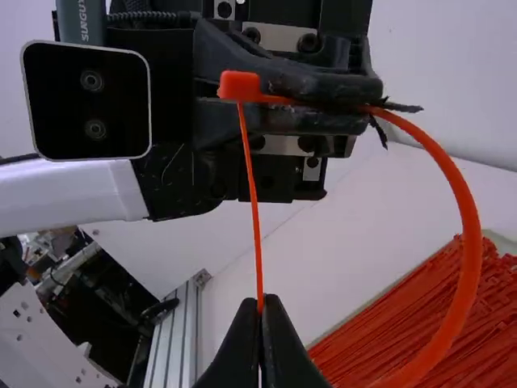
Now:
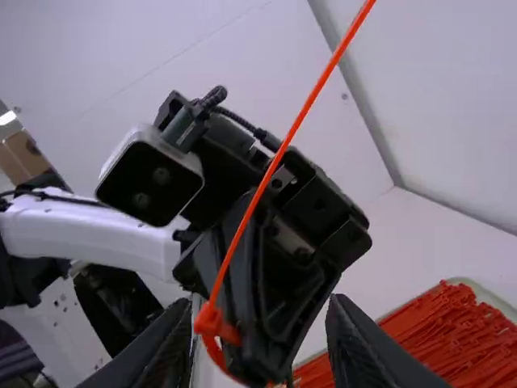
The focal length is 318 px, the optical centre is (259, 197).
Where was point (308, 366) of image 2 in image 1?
[320, 346]
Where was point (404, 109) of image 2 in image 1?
[393, 52]
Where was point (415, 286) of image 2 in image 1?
[426, 245]
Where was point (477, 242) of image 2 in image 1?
[489, 189]
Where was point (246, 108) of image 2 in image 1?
hidden
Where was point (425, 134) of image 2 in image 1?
[419, 77]
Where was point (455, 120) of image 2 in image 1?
[454, 54]
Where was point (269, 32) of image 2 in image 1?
out of view
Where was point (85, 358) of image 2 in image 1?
[57, 381]
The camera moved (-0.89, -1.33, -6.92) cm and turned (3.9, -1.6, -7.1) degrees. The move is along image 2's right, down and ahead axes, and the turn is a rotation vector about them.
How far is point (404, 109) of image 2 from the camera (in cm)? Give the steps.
Same point in image 1: (393, 52)
Lens distortion: small
Without the rotation = (393, 52) rotated by (-3.9, 1.6, 7.1) degrees = (415, 93)
Shift in y = 93 − 109 = -16 px
Pixels from centre = 93 − 197 = -104 px
Depth = (focal length × move down − pixels from centre × move ahead) ÷ shift = (318 × (-1.33) − (-104) × (-6.92)) ÷ (-16) = (-422.94 − 719.68) ÷ (-16) = -1142.62 ÷ (-16) = 71.4 cm
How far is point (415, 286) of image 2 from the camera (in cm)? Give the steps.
Same point in image 1: (426, 245)
Lens distortion: small
Without the rotation = (426, 245) rotated by (-3.9, 1.6, 7.1) degrees = (431, 290)
Shift in x = 431 − 415 = 16 px
Pixels from centre = 431 − 259 = 172 px
Depth = (focal length × move right − pixels from centre × move ahead) ÷ shift = (318 × (-0.89) − 172 × (-6.92)) ÷ 16 = (-283.02 − (-1190.24)) ÷ 16 = 907.22 ÷ 16 = 56.7 cm
